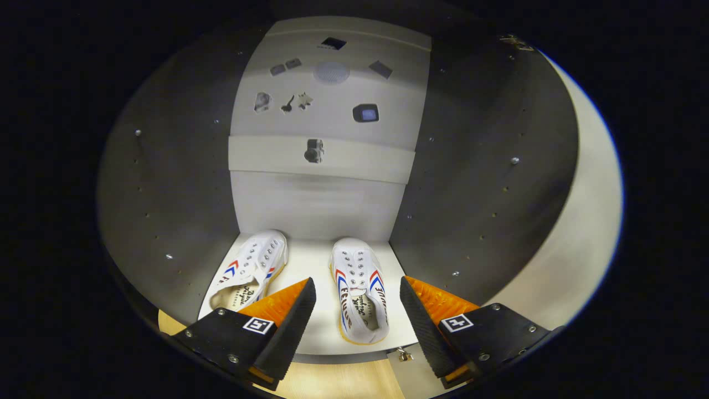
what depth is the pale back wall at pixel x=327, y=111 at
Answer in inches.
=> Somewhere near 10.4 in.
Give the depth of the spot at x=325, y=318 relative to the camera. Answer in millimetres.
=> 208 mm from the camera.
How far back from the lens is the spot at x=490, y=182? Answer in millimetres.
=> The depth is 155 mm.
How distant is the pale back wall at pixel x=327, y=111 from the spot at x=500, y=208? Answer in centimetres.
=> Estimated: 29.6 cm.
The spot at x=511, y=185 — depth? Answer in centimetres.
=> That's 12.7 cm.
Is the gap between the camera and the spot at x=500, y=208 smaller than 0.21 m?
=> yep
